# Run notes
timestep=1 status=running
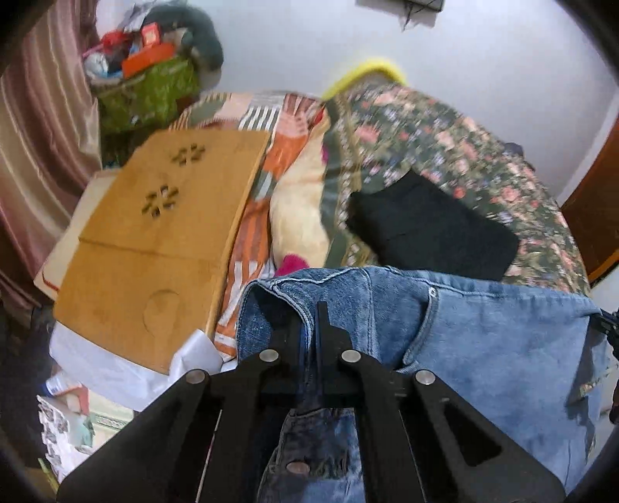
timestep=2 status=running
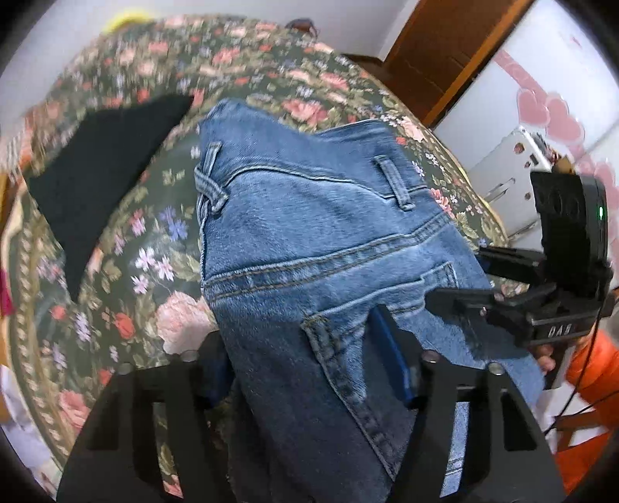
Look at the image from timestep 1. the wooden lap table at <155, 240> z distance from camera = 0.309 meters
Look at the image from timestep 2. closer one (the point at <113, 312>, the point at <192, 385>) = The point at <192, 385>
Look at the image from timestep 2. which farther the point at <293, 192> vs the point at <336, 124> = The point at <336, 124>
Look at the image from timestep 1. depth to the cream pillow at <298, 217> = 0.328 meters
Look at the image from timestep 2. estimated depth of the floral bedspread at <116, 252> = 0.133 meters
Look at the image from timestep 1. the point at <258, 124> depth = 0.576 meters
